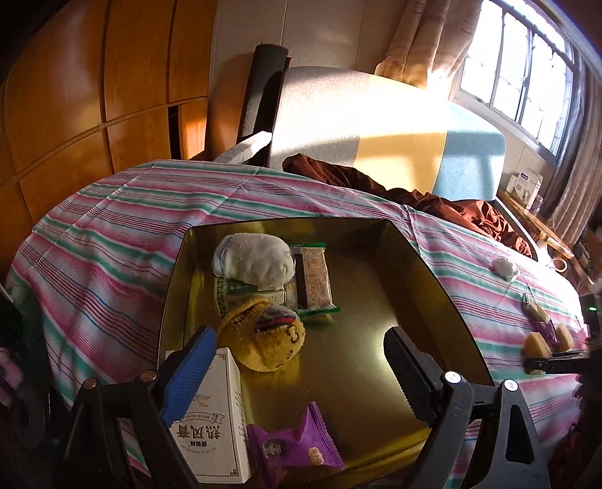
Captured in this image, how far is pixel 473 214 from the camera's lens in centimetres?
56.3

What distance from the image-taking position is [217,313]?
23.3 centimetres

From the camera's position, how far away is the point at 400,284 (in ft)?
0.953

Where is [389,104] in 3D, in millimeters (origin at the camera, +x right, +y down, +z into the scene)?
(381, -672, 748)

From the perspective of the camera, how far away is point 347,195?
45.2 cm

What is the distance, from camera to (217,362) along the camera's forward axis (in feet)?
0.470

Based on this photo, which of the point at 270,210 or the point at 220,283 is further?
the point at 270,210

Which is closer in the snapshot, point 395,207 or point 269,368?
point 269,368

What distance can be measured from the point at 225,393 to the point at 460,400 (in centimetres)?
13.2

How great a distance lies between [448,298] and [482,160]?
3.360 feet

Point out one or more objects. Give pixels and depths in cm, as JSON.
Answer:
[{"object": "rolled white sock", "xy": [252, 261], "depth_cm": 20.6}, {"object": "green-edged cracker pack", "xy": [312, 280], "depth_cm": 25.7}, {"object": "white medicine box", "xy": [211, 418], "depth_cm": 11.4}, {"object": "striped bedsheet", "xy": [113, 233], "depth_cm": 31.2}, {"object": "gold-lined tin box", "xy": [433, 286], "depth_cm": 23.5}, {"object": "green-and-white carton", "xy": [241, 293], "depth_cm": 22.1}]

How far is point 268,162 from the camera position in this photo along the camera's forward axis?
3.240 feet

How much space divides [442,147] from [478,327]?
882 millimetres

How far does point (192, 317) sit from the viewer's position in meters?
0.225

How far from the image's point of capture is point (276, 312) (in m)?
0.180

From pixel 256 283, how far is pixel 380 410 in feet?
0.551

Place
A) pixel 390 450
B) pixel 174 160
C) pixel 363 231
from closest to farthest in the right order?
pixel 390 450, pixel 363 231, pixel 174 160

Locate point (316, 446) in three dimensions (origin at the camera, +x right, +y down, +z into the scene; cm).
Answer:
(1.1, 12.4, 12.0)
